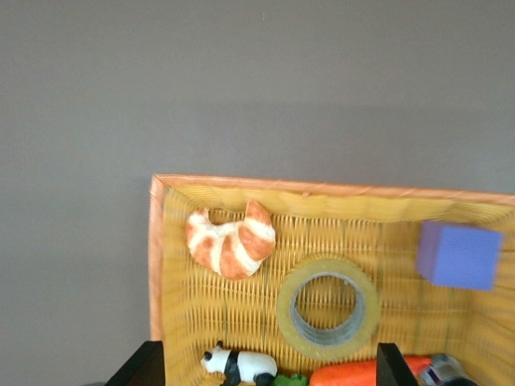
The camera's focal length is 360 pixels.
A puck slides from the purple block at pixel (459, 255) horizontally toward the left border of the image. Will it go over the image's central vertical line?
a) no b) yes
b

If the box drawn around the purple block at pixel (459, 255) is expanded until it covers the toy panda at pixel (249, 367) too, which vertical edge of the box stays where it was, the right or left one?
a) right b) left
a

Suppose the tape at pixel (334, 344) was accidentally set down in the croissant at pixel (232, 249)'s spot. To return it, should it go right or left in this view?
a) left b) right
b

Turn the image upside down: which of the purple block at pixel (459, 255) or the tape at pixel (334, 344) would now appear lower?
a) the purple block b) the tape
a

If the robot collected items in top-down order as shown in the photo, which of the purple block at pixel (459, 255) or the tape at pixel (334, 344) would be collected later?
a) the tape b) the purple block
a

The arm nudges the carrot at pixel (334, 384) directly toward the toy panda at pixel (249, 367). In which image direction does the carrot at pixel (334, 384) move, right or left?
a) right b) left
b

